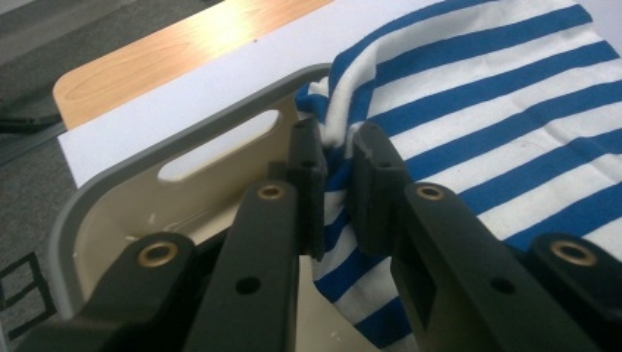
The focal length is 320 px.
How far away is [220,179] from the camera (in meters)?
0.221

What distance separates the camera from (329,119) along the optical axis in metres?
0.113

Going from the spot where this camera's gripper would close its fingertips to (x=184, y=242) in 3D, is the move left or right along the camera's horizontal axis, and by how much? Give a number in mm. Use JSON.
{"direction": "left", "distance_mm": 31}

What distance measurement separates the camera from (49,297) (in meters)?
0.893

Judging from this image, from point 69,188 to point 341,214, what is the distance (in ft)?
3.969

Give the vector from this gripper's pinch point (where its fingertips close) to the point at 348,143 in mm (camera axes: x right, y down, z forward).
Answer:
(8, -7, 4)

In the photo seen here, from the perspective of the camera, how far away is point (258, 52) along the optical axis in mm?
316

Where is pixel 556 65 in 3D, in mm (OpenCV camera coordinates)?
(121, -55, 156)

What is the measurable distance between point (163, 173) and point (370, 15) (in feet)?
0.870

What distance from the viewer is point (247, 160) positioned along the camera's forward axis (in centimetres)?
22.2

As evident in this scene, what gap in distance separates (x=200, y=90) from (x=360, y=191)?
25.1 cm

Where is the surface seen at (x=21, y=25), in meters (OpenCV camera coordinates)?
(-1.180, -0.613, 1.291)

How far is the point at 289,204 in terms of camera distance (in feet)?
0.246

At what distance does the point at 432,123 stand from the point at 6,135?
4.870 feet

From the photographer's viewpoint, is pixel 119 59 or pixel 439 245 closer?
pixel 439 245

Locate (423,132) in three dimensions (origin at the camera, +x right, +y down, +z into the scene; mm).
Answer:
(49, -19, 139)

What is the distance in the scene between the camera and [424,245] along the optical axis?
6.8cm

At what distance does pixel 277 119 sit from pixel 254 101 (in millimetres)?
32

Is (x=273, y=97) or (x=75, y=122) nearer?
(x=273, y=97)

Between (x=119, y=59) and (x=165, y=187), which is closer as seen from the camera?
(x=165, y=187)

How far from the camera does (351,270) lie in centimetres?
10.2

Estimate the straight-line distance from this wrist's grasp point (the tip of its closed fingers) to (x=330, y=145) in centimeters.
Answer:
0.7

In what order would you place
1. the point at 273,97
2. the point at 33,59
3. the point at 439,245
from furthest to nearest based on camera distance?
1. the point at 33,59
2. the point at 273,97
3. the point at 439,245

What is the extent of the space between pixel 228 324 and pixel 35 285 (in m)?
1.197

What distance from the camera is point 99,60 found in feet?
1.146

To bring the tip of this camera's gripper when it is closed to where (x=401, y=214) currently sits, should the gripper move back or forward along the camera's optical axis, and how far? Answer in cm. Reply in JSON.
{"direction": "back", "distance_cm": 2.7}

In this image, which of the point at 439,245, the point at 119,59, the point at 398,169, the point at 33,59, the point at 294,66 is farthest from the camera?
the point at 33,59
